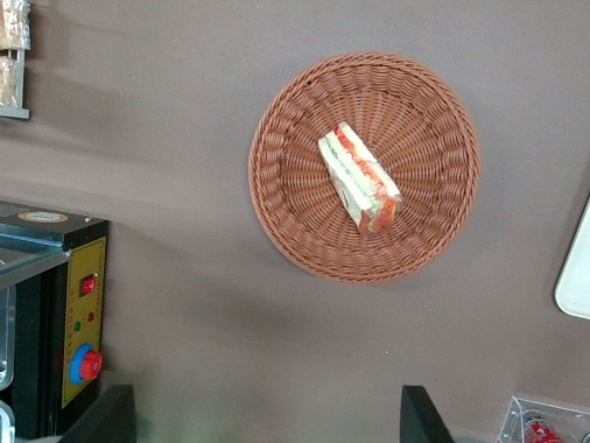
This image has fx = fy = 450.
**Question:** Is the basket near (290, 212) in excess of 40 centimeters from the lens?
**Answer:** yes

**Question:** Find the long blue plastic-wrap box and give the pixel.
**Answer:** I don't see any long blue plastic-wrap box in this image.

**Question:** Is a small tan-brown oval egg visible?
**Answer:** no

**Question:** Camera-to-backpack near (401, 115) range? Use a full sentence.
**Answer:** The camera can't see the backpack from here.

